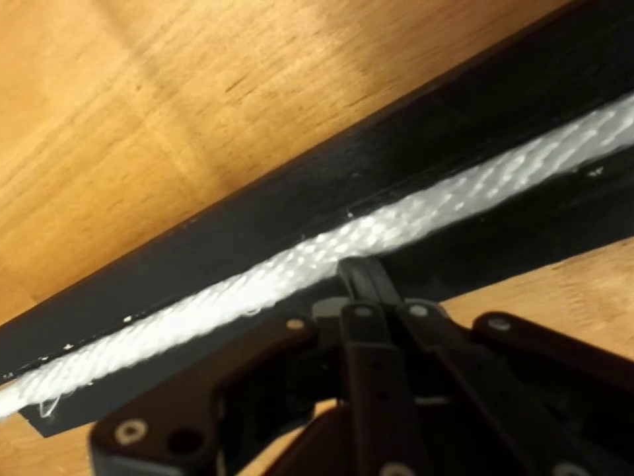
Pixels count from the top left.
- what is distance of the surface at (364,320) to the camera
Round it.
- roughly 5 inches
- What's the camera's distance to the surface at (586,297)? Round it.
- roughly 9 inches
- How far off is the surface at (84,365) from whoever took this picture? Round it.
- roughly 9 inches
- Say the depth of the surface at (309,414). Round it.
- roughly 5 inches
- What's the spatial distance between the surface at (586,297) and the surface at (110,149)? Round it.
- roughly 9 inches
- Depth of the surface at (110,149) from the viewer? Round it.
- roughly 9 inches
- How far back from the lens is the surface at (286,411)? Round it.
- roughly 5 inches
